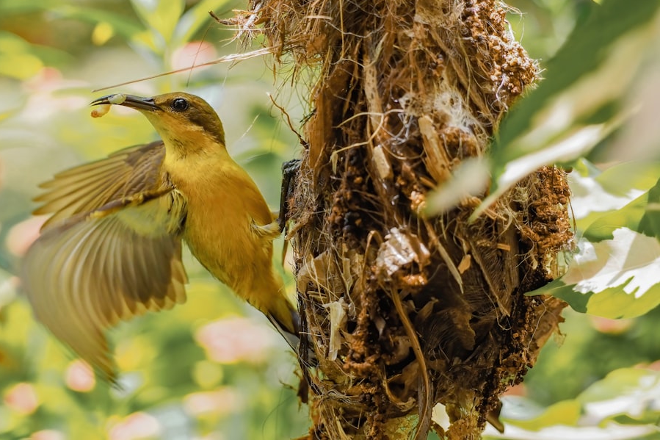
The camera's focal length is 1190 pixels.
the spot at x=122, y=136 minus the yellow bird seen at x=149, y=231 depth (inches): 3
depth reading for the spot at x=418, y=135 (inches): 11
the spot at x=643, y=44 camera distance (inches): 8
